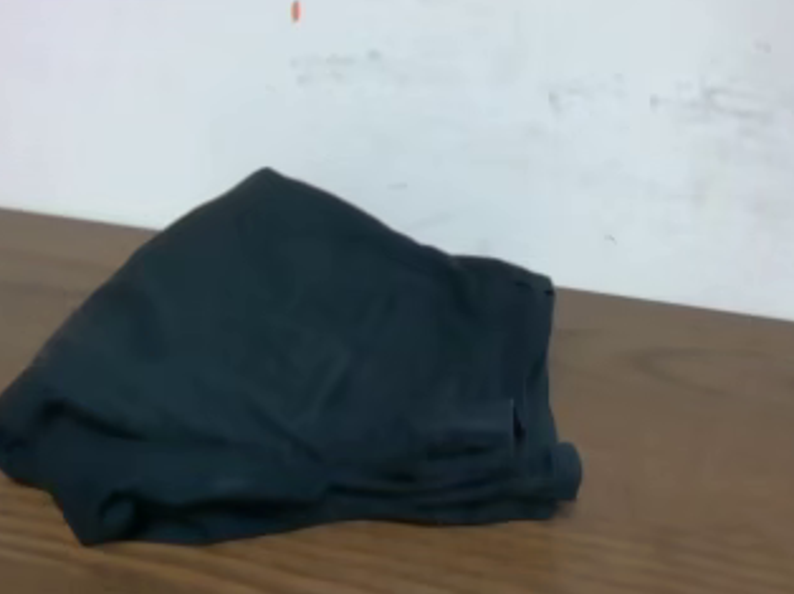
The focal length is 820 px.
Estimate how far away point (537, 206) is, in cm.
58.5
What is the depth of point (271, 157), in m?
0.58
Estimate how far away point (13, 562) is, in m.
0.32
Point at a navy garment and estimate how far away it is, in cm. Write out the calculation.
Pixel: (287, 382)
Edges: (26, 371), (546, 334)
Span in pixels = √((546 - 26)² + (371 - 334)²) = 521 px
Physical span ≈ 26.0 cm
Depth = focal length × physical span / span in pixels = 820 × 26.0 / 521 = 40.9 cm
